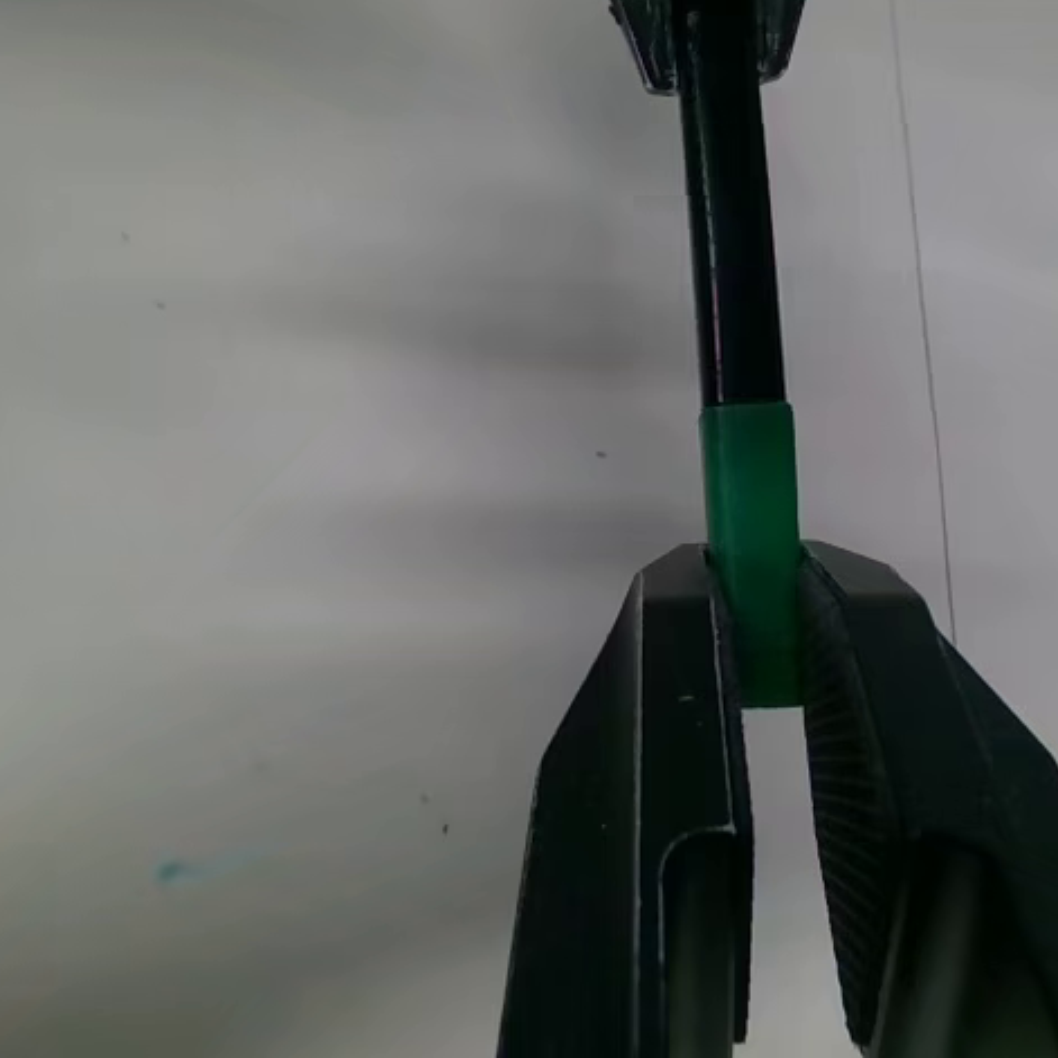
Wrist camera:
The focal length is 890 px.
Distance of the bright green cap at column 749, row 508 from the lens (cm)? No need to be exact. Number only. 9
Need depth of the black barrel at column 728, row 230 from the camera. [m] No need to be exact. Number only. 0.10
